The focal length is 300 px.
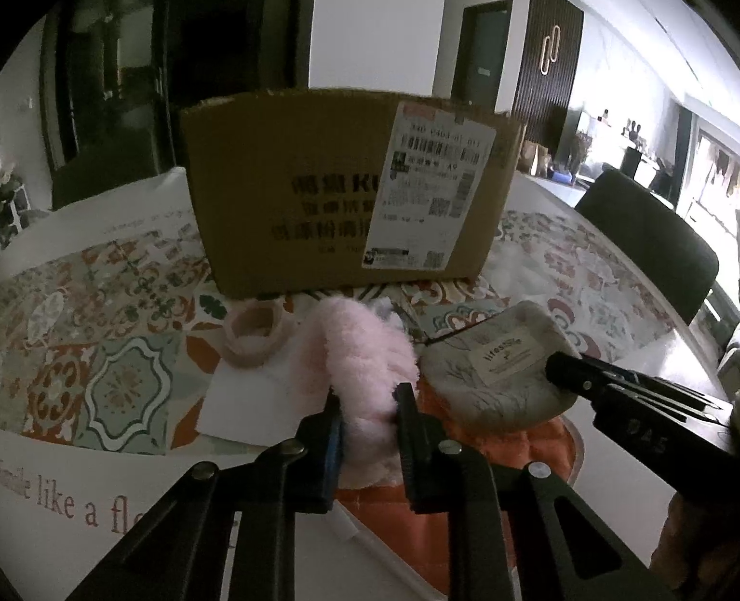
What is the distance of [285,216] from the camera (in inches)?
7.33

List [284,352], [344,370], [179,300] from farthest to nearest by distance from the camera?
1. [179,300]
2. [284,352]
3. [344,370]

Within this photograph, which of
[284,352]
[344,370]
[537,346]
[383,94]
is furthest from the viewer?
[284,352]

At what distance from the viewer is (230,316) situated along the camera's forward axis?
193 millimetres

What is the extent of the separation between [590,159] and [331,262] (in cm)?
354.4

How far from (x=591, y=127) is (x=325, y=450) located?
353.6cm

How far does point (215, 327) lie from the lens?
0.20 metres

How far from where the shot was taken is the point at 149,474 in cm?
11.6

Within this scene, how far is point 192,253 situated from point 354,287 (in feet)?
0.60

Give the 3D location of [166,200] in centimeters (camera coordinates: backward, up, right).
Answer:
(-38.3, 16.9, -33.2)

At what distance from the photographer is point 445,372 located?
17.4cm

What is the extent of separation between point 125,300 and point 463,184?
1.035ft

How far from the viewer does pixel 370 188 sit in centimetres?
18.6

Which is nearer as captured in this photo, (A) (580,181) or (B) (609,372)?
(B) (609,372)

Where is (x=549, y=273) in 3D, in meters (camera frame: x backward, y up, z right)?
(-0.304, 0.035, 0.212)

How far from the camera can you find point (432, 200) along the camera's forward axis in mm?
201

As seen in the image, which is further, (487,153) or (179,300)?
(179,300)

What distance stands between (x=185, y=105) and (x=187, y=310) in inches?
59.57

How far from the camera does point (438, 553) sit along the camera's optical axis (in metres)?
0.10

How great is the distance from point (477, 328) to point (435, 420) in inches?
4.69

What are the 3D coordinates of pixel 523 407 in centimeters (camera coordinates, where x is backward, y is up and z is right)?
(-14.1, -5.8, 8.5)

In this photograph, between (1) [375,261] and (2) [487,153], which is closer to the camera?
(2) [487,153]

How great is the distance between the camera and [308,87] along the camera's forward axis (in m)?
1.07
